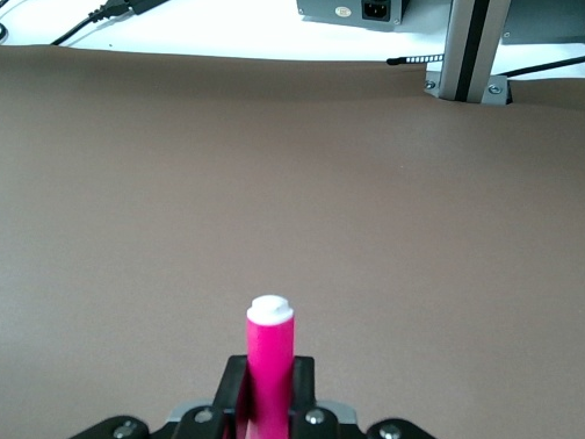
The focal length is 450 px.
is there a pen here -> yes
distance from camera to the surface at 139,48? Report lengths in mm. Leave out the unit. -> 555
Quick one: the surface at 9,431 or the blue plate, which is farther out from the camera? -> no blue plate in view
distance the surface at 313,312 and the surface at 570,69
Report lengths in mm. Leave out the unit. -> 343
